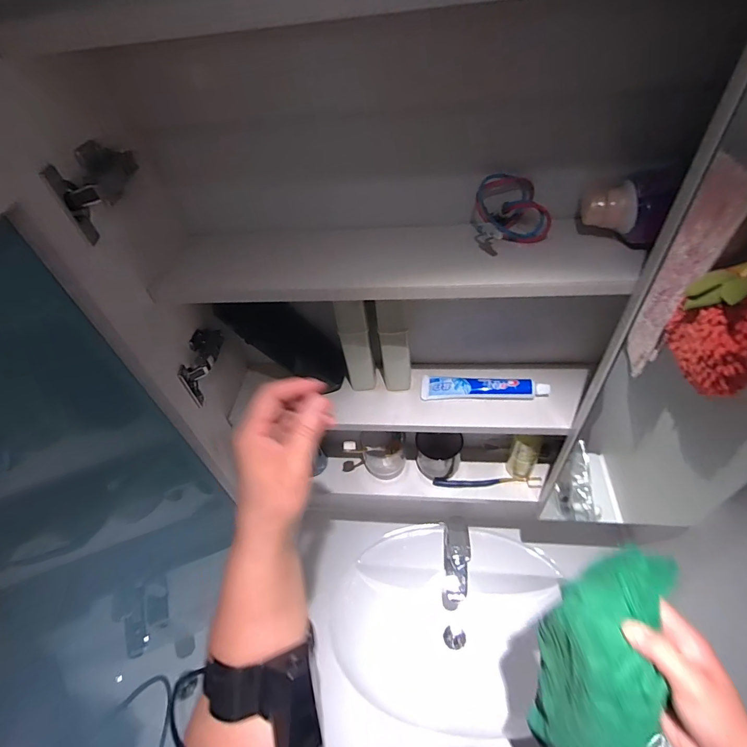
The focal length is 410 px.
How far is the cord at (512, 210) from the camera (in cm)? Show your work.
Edge pixels: (471, 220), (551, 220)
True size across the line of sight ≈ 8.4 cm
Size in pixels = 551 − 471 = 80 px
Distance from the camera = focal length × true size ÷ size in pixels = 410 × 8.4 ÷ 80 = 43.0 cm
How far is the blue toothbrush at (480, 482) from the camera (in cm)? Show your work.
Edge pixels: (432, 483), (541, 481)
True size across the line of sight ≈ 19.5 cm
Size in pixels = √((541 − 432)² + (483 − 481)²) = 109 px
Distance from the camera = focal length × true size ÷ size in pixels = 410 × 19.5 ÷ 109 = 73.3 cm
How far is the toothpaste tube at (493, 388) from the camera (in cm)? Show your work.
Edge pixels: (421, 388), (550, 388)
True size across the line of sight ≈ 18.6 cm
Size in pixels = 550 − 421 = 129 px
Distance from the camera = focal length × true size ÷ size in pixels = 410 × 18.6 ÷ 129 = 59.1 cm
